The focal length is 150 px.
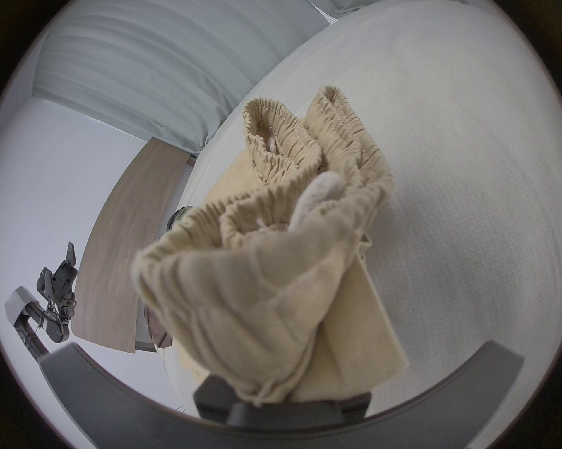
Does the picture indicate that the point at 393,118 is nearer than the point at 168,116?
Yes

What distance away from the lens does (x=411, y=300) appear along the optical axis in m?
0.05

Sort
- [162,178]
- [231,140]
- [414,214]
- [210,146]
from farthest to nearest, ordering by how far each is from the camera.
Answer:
[162,178]
[210,146]
[231,140]
[414,214]

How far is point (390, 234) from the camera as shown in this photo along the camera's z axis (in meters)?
0.06

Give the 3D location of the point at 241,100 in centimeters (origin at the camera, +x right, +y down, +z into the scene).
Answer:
(-27.5, -88.0, 86.9)

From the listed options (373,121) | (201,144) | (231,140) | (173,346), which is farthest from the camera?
(201,144)

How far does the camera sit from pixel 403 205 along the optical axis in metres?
0.06

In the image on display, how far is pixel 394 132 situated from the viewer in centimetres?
7.2

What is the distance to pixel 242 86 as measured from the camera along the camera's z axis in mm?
790

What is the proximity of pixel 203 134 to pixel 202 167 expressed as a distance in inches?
26.38

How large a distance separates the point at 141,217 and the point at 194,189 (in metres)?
0.56

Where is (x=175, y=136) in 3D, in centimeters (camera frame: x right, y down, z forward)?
(-88.8, -74.8, 101.0)

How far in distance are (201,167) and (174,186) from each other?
52.6cm

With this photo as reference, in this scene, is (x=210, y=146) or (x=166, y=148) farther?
(x=166, y=148)

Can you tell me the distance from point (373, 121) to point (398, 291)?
0.11 meters

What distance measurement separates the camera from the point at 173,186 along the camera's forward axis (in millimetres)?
975

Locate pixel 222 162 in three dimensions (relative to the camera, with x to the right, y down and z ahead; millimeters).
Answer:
(-154, -166, 372)

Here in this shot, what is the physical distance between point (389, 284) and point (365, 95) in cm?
14.6

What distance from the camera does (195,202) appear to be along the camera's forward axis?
1.519 feet

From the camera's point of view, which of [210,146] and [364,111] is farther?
[210,146]

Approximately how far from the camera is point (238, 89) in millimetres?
800

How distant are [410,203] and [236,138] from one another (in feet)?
1.41

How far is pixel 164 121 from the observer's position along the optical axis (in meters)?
0.88
